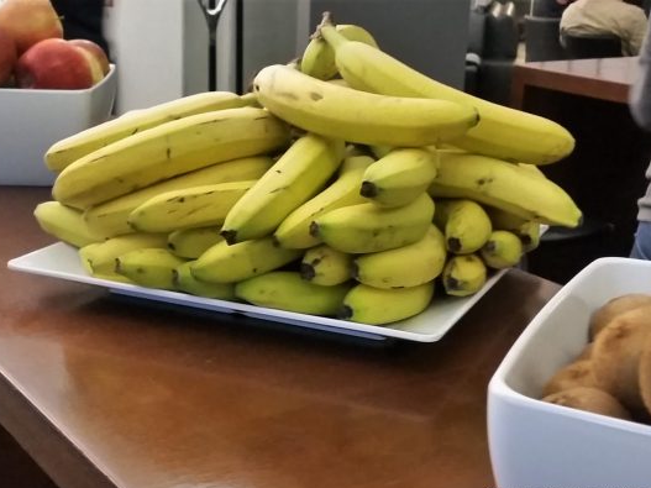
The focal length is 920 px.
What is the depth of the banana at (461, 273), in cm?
65.8
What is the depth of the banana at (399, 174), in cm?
60.8
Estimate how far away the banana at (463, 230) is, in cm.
66.2
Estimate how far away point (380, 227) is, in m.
0.616
